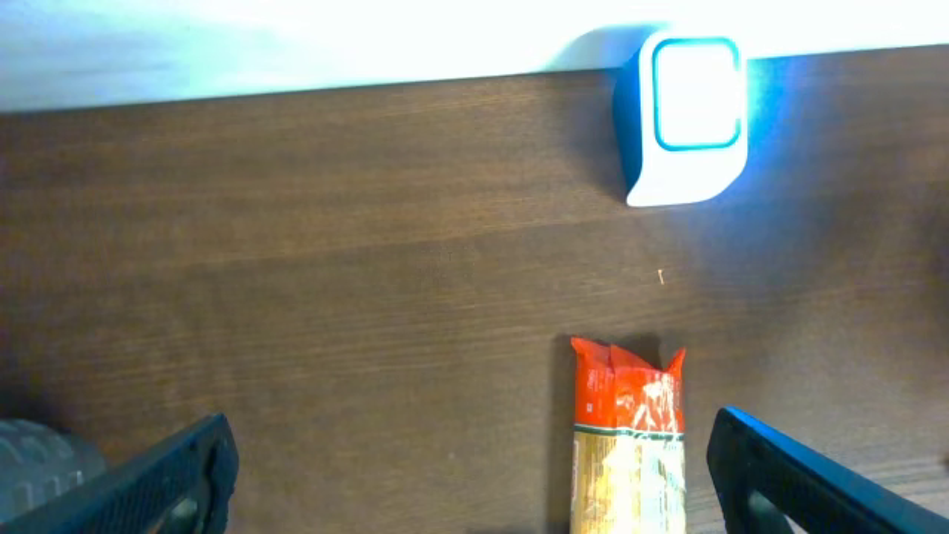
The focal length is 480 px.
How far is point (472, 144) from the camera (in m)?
0.435
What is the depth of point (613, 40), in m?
0.427
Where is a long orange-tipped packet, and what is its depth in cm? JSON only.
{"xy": [627, 499], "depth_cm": 34.5}
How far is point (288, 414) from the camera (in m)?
0.368
